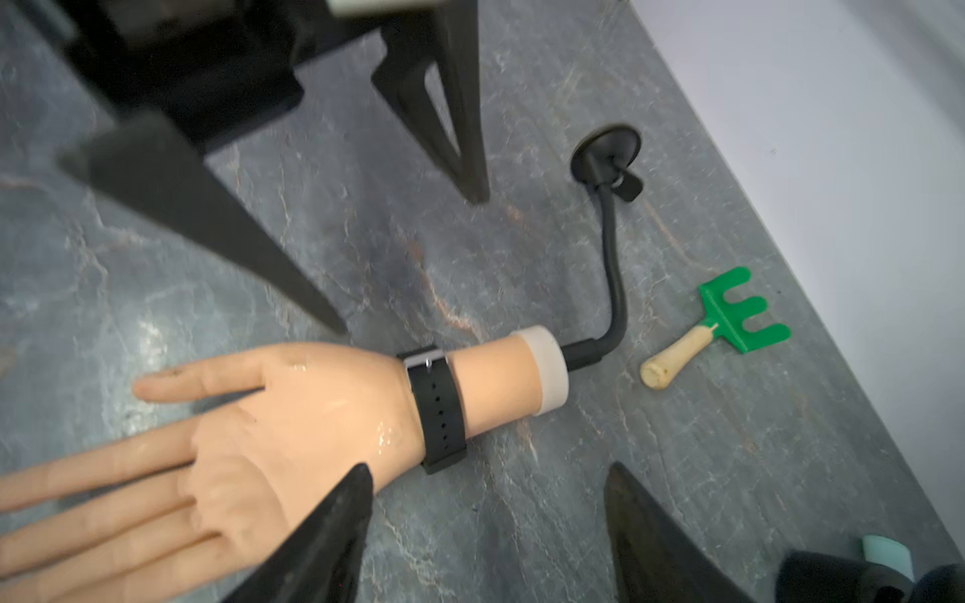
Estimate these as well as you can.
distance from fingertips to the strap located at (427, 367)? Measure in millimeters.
Distance from the fingertips to the strap: 86 millimetres.
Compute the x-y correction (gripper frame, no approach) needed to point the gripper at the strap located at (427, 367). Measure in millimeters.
It's 31 millimetres left and 22 millimetres down in the gripper's frame.
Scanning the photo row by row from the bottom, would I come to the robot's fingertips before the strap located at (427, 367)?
Yes.
